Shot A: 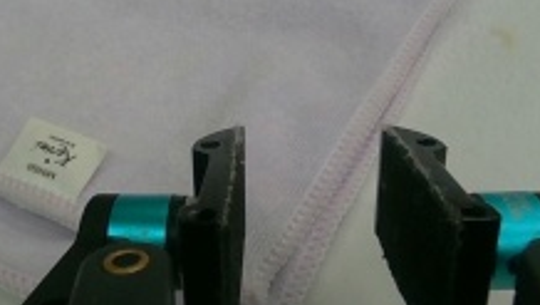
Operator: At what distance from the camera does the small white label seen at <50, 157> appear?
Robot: It's 16.3 centimetres away.
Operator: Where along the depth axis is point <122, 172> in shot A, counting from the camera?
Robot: Around 15.9 centimetres.
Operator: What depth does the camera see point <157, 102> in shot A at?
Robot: About 17.4 centimetres.
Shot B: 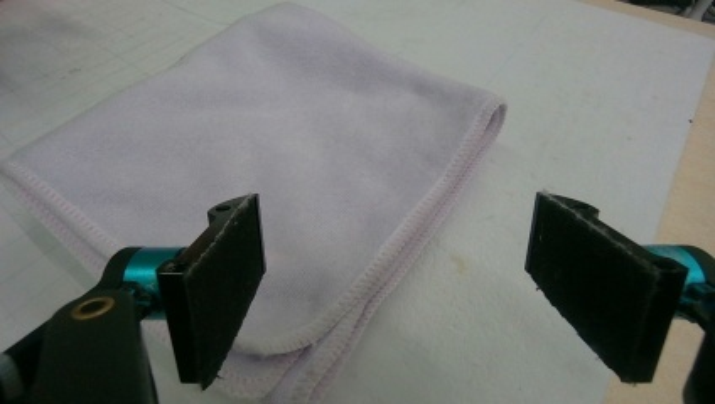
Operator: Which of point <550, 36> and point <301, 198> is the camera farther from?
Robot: Point <550, 36> sits farther back.
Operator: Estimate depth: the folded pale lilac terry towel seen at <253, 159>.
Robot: About 21.1 centimetres.
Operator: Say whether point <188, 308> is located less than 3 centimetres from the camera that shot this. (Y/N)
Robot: N
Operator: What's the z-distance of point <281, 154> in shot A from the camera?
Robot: Estimated at 16.0 centimetres.
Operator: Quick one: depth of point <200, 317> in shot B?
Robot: It's about 6.8 centimetres away.
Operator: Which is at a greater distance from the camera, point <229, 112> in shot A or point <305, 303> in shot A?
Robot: My answer is point <229, 112> in shot A.
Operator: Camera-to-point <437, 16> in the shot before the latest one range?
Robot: 19.4 centimetres, roughly.
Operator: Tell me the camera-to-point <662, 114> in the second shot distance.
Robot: Around 24.0 centimetres.
